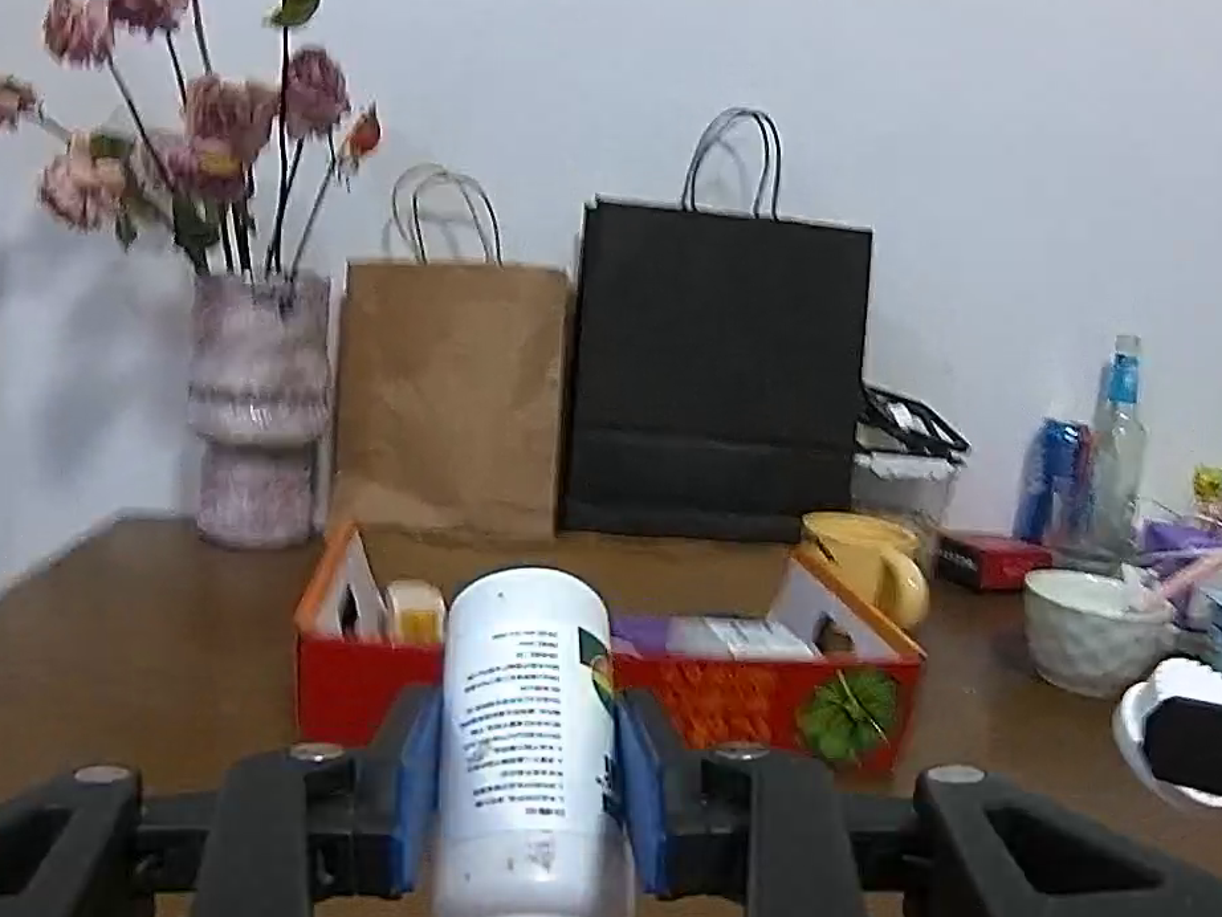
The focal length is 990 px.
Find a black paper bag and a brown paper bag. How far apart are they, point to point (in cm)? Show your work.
Black paper bag: pixel (717, 333), depth ≈ 84.3 cm
Brown paper bag: pixel (452, 357), depth ≈ 89.1 cm
Offset in the image plane ≈ 23.3 cm
Depth offset = 89.1 - 84.3 = 4.8 cm
Straight-line distance = √(offset in the image plane² + depth offset²) = √(23.3² + 4.8²) = 23.8 cm
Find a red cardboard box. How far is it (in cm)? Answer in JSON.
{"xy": [842, 704], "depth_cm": 50.2}
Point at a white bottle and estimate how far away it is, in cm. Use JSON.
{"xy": [533, 871], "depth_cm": 12.0}
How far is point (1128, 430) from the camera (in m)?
0.922
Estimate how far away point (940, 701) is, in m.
0.621
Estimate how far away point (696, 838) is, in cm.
10.1
